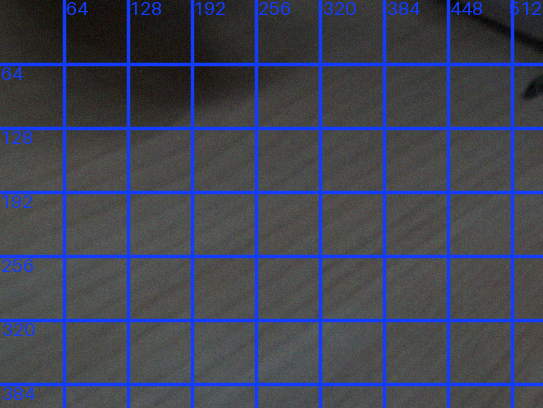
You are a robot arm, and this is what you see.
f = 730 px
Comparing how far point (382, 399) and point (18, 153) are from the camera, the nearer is point (382, 399).
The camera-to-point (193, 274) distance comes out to 17.1 centimeters.
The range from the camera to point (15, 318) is 15.4 centimeters.
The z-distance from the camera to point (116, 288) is 16.5 centimeters.
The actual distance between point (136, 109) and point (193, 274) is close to 6.7 centimeters.
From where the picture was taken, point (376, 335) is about 16.7 centimeters away.
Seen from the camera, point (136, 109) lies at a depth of 21.6 centimeters.
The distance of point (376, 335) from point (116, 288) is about 5.8 centimeters.
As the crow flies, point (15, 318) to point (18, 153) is 5.7 centimeters.
